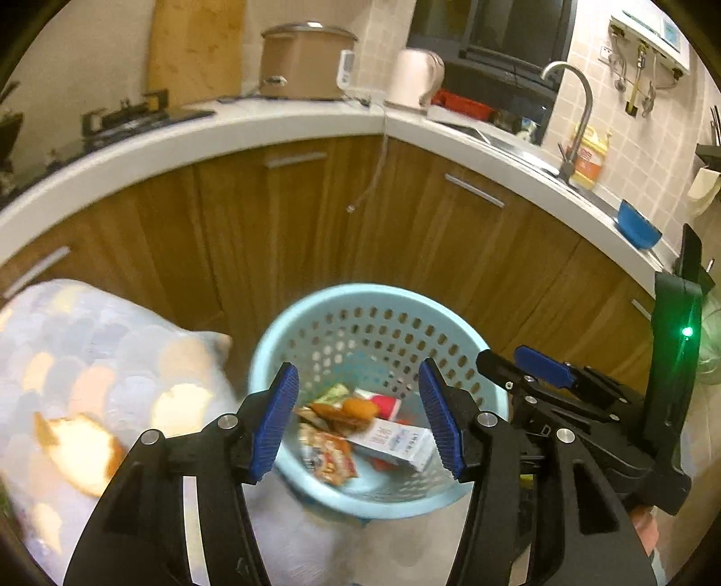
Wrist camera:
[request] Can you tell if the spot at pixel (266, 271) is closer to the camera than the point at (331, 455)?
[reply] No
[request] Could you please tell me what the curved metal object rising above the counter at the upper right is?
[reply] A faucet
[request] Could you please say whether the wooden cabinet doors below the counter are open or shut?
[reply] Shut
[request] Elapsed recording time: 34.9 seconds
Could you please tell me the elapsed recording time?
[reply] 34.9 seconds
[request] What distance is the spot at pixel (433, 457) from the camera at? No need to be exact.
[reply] It's about 32 centimeters away.
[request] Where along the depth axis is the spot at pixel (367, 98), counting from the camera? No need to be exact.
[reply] It's about 93 centimeters away.
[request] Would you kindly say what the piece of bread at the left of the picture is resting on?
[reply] A scallop-patterned tablecloth
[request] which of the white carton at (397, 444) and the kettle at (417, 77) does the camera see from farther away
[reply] The kettle, it's more distant.
